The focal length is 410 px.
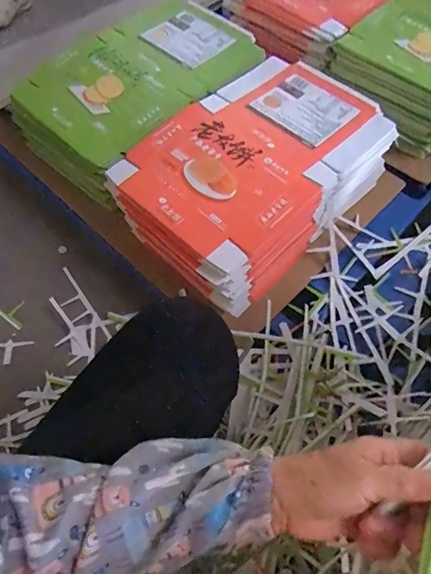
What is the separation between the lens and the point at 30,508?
0.912 feet

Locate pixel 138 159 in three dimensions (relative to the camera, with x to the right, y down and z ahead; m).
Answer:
(-0.131, -0.220, 0.711)

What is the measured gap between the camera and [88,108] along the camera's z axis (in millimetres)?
768

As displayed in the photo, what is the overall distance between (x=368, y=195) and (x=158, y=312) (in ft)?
2.03

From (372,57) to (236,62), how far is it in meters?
0.28

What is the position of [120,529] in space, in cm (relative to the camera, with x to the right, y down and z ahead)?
(-6.5, 16.7, 28.5)

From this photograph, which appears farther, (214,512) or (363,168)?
(363,168)

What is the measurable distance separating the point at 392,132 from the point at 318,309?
34.4cm

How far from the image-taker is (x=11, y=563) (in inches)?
10.81

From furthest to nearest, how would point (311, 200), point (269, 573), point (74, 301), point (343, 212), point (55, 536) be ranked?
point (74, 301)
point (343, 212)
point (311, 200)
point (269, 573)
point (55, 536)

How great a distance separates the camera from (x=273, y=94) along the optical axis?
78.5cm

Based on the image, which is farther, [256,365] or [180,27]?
[180,27]

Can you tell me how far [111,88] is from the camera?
76.5 centimetres

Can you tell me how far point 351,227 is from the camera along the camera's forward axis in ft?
2.74

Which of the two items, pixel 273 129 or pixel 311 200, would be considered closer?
pixel 311 200

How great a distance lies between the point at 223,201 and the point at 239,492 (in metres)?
0.46

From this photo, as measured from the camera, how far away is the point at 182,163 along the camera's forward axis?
0.70 meters

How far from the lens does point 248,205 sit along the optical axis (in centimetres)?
64.7

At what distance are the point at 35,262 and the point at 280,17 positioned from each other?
0.86 metres

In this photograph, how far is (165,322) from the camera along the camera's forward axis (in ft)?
1.44

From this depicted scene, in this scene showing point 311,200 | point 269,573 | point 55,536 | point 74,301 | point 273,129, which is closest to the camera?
point 55,536

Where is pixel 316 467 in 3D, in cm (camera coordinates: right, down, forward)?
(7.3, 13.0, 29.7)

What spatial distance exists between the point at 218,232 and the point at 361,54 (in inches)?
22.22
